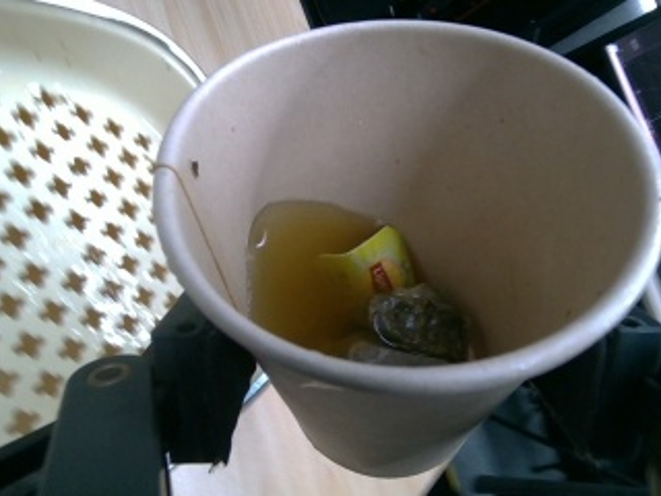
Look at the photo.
<question>Which is at less depth: the point at column 633, row 42 or the point at column 143, row 127?
(a) the point at column 633, row 42
(b) the point at column 143, row 127</question>
<answer>(b) the point at column 143, row 127</answer>
<question>Can you tell how far the point at column 597, row 75 is from the camera?
(a) 1.602 metres
(b) 3.339 metres</question>
<answer>(a) 1.602 metres</answer>
<question>Straight-line distance, the point at column 40, row 240 to the point at column 172, row 89?
(a) 0.072 metres
(b) 0.108 metres</question>
<answer>(a) 0.072 metres</answer>
<question>What's the z-distance of the point at column 172, row 89 from the camera?
(a) 0.172 metres
(b) 0.306 metres</question>
<answer>(a) 0.172 metres</answer>
<question>What's the camera's distance to the point at column 242, row 42?
(a) 0.232 metres
(b) 0.401 metres</question>
<answer>(b) 0.401 metres</answer>
<question>Report the depth value at the point at column 50, row 114.
(a) 0.153 metres
(b) 0.095 metres</question>
<answer>(a) 0.153 metres</answer>
<question>Would the point at column 40, row 240 be more than 0.085 metres from the camera in this shot?
(a) Yes
(b) No</question>
<answer>(a) Yes</answer>
